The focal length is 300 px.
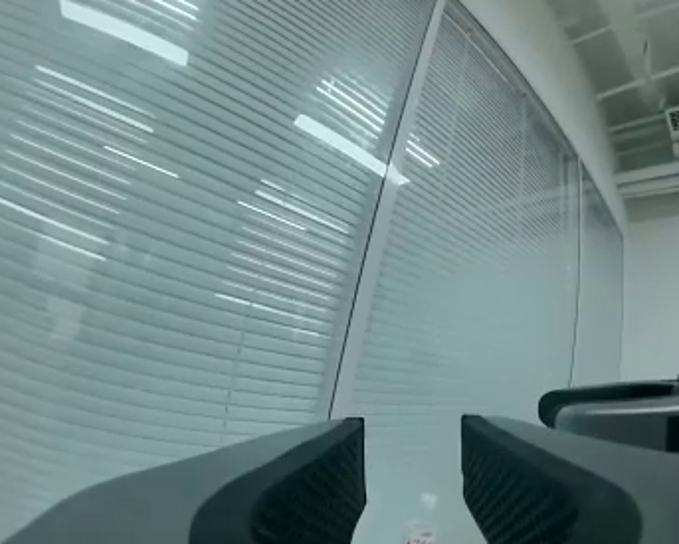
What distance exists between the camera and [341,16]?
0.57 meters

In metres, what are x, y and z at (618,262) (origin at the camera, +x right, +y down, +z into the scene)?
(1.908, -0.077, 1.507)

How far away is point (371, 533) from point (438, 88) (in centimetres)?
110.3

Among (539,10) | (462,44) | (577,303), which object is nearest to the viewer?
(462,44)

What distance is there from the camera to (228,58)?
458 mm

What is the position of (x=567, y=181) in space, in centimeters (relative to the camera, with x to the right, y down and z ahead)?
(103.6, -43.9, 109.8)

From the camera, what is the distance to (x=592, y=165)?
128.2cm

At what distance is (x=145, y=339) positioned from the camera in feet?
1.29

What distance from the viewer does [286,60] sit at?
508 mm

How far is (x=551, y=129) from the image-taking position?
1.07 m

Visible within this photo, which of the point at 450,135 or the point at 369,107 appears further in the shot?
the point at 450,135

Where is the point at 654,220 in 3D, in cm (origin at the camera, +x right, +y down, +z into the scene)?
(241.3, -42.9, 151.8)

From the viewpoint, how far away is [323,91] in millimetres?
544

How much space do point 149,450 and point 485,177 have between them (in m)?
0.97

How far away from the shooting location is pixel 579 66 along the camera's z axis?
1.40m

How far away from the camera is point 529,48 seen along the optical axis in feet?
3.23

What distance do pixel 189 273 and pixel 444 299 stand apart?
520 mm

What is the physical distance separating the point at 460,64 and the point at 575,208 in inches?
34.89

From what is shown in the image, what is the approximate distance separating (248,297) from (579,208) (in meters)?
1.48

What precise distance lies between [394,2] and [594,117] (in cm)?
178.8

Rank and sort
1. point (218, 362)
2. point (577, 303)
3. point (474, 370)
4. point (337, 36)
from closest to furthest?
1. point (218, 362)
2. point (337, 36)
3. point (474, 370)
4. point (577, 303)

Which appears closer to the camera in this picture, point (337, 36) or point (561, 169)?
point (337, 36)

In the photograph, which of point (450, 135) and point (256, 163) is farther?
point (450, 135)
